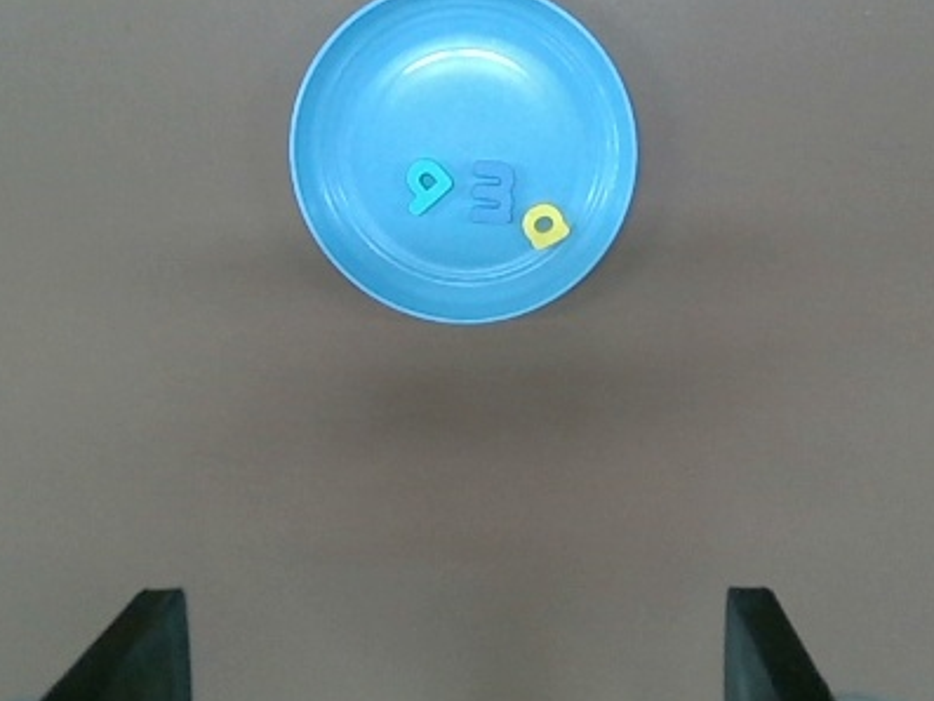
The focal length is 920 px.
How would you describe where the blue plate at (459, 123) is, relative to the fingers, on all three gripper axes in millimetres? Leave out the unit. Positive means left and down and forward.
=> +24, -112, +381
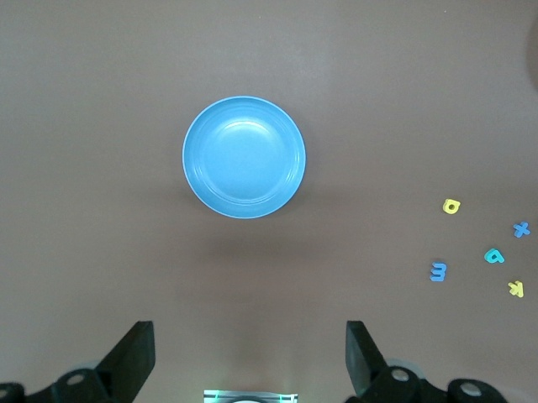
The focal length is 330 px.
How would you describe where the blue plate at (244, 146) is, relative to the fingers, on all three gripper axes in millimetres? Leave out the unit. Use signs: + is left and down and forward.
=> +36, -126, +385
